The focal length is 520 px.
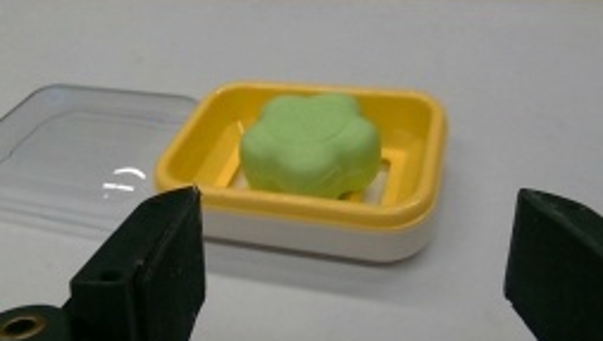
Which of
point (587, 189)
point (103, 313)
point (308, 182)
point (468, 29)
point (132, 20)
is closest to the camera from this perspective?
point (103, 313)

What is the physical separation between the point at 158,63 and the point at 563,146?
0.287 m

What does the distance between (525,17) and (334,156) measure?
251mm

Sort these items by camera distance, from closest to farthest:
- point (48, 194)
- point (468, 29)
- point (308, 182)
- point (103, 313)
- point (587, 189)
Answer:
point (103, 313)
point (308, 182)
point (587, 189)
point (48, 194)
point (468, 29)

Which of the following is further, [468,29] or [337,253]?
[468,29]

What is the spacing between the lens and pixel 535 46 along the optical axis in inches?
14.10

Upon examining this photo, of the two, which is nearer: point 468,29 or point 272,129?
point 272,129

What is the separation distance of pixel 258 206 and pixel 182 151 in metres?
0.060

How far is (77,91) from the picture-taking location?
0.378 m

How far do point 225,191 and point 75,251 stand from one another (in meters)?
0.092

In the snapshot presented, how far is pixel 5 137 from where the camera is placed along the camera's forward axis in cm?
33.1

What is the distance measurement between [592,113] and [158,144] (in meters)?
0.256

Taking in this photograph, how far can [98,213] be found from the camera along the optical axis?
27.8 centimetres

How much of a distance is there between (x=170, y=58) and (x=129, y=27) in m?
0.081

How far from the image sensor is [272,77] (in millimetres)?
364

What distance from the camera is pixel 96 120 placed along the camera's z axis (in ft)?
1.142

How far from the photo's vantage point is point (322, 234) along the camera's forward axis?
217mm

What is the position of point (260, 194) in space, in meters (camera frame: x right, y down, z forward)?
(-0.017, 0.010, 0.219)

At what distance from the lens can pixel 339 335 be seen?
0.674ft

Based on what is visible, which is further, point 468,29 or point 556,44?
point 468,29

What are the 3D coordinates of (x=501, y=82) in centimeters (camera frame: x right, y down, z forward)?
(12.7, -5.6, 32.9)

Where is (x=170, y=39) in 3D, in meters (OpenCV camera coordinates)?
(-0.106, -0.106, 0.429)

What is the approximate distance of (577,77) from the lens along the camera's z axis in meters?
0.324
